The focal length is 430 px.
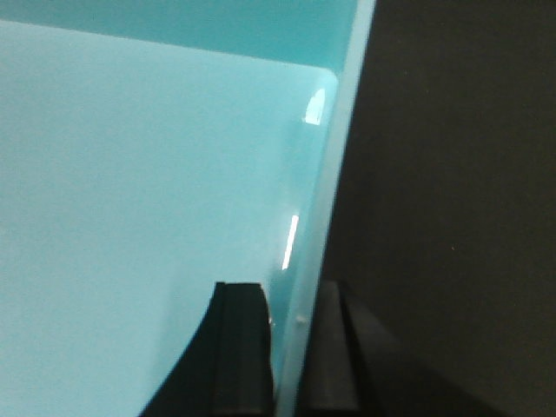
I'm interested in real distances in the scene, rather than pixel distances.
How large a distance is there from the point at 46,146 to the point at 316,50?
13.7 cm

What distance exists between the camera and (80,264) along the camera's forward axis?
19.6 cm

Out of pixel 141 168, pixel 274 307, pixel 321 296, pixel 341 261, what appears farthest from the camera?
pixel 341 261

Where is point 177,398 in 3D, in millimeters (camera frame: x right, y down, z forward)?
(-16, 32, 68)

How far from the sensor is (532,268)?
1.367ft

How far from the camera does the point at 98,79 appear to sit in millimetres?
211

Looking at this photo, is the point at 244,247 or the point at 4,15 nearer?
the point at 244,247

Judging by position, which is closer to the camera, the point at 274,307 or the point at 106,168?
the point at 274,307

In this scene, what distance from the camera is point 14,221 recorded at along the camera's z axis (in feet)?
0.656

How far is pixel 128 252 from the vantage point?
19.7cm

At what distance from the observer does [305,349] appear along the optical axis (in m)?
0.090

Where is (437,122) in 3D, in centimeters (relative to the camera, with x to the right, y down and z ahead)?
(18.2, -8.4, 49.1)

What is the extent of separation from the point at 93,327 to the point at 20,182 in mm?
78

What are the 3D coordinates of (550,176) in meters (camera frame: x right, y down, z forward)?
(0.294, -0.021, 0.465)

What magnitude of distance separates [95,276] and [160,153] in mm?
63

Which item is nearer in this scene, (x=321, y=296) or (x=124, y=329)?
(x=321, y=296)

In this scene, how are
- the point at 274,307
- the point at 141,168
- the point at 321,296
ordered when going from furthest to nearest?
the point at 141,168
the point at 274,307
the point at 321,296

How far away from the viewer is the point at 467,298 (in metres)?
0.404

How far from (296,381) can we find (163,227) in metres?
0.129

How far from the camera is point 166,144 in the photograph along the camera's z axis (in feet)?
0.666

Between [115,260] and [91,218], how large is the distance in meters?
0.023

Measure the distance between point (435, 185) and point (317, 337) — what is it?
398 millimetres

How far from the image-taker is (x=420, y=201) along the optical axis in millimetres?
444
